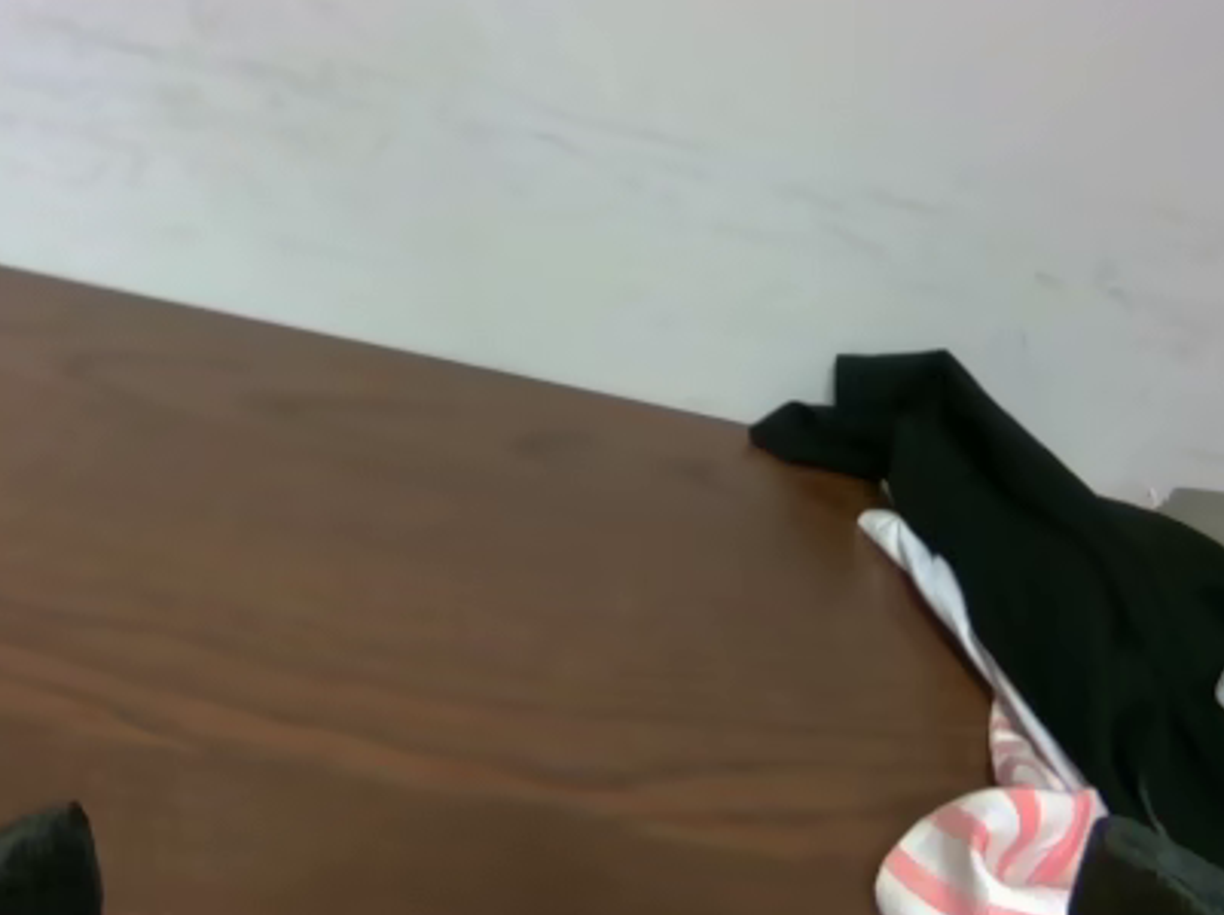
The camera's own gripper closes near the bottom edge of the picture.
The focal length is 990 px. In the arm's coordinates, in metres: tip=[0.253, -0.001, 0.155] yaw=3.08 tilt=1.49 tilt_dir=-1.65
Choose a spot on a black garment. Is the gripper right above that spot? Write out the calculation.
Black garment: at (1121, 608)
Going straight down, the gripper lands: below the picture
Gap right in the picture ≈ 0.248 m
Gap up in the picture ≈ 0.283 m
Picture right, in the arm's axes = (cos(yaw), sin(yaw)) = (cos(3.08), sin(3.08)) = (-0.998, 0.062)
Picture up, in the arm's axes = (-sin(yaw), cos(yaw)) = (-0.062, -0.998)
Move = gap right * picture right + gap up * picture up = 0.248 * (-0.998, 0.062) + 0.283 * (-0.062, -0.998) = (-0.265, -0.267) m
Goal = tip + move = (0.253, -0.001) + (-0.265, -0.267) = (-0.012, -0.268) m
Length of the move = sqrt((-0.265)^2 + (-0.267)^2) = 0.376 m
Lined up (within 0.02 m)? 0.376 >= 0.02, so no
